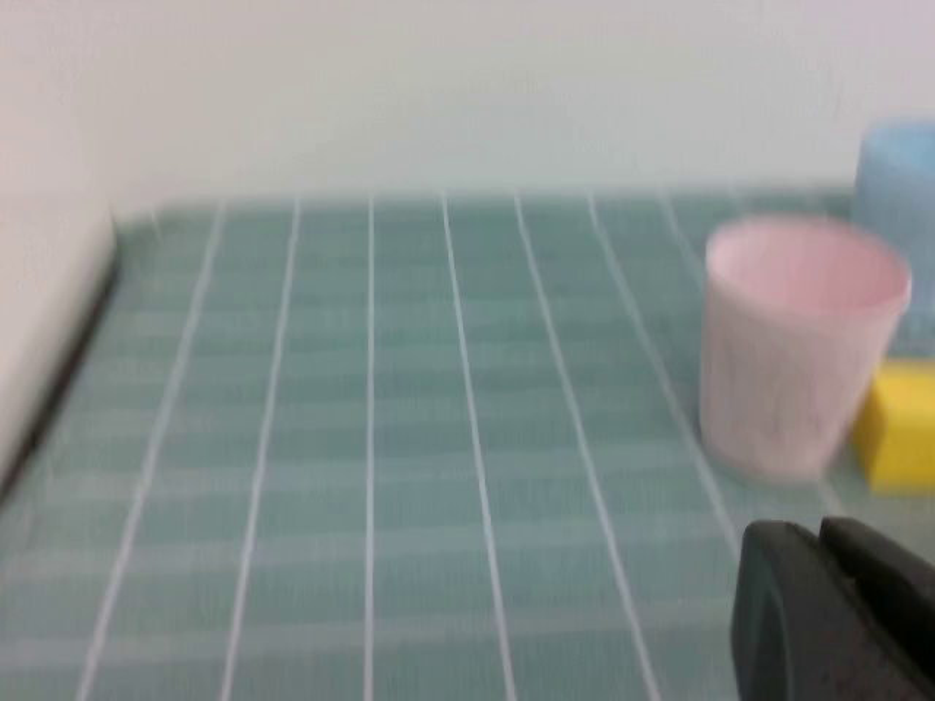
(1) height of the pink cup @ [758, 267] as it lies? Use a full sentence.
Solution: The pink cup @ [758, 267] rises 0.085 meters from the table.
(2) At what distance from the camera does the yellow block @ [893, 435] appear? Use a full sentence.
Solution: The estimated depth of the yellow block @ [893, 435] from the camera is 0.382 meters.
